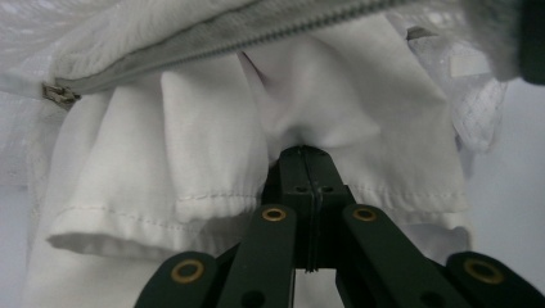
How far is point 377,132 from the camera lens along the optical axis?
0.323ft

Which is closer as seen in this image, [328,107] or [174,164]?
[174,164]

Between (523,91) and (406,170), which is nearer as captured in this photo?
(406,170)

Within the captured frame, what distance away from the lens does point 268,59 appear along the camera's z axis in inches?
3.66

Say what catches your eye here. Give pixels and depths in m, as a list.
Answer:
- zipper (225, 32): 0.062 m
- white garment (193, 159): 0.075 m

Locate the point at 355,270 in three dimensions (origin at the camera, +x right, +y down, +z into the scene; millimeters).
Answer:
(19, 27, 65)

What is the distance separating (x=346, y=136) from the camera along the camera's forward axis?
98 millimetres

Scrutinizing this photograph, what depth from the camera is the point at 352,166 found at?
0.101 meters

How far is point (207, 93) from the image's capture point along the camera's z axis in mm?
76

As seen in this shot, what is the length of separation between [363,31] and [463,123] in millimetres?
127

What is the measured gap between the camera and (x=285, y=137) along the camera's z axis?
100 millimetres

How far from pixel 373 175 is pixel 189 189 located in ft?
0.210

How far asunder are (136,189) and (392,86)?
0.084 metres

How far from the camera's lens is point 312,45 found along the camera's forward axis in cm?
8.9

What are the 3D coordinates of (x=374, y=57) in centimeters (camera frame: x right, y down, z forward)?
(3.1, -3.0, 8.5)

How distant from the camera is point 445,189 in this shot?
9.5 centimetres

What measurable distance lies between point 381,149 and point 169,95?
7.2 cm
